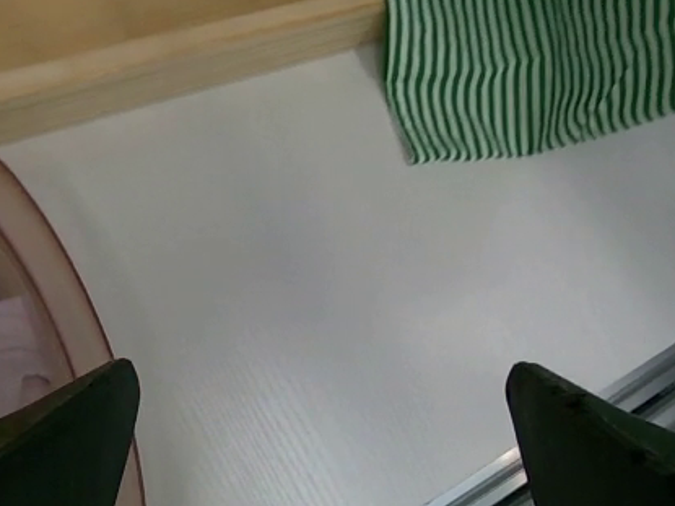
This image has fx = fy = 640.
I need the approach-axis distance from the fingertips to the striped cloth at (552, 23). around 35 cm
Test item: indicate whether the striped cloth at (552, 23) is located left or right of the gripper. right
